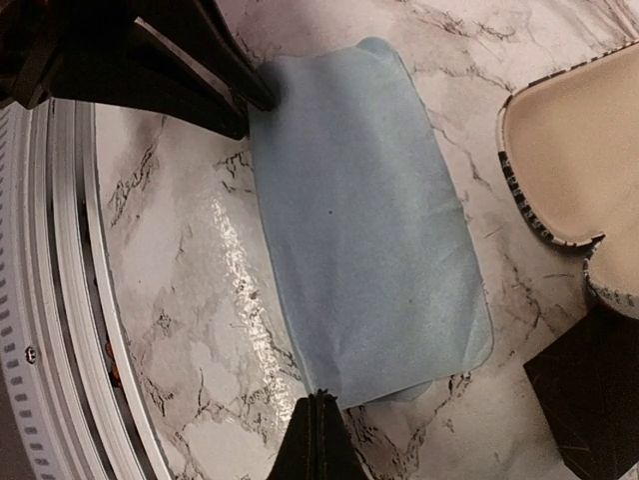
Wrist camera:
nearer of the point at (x=84, y=301) and the point at (x=322, y=458):
the point at (x=322, y=458)
camera depth of the point at (x=294, y=338):
121 millimetres
camera range to the point at (x=553, y=54):
121 millimetres
depth at the point at (x=365, y=361):
115 millimetres
line length the point at (x=365, y=361) to the point at (x=84, y=301):
136 millimetres
lens-to-point at (x=548, y=163) distance:
99 millimetres
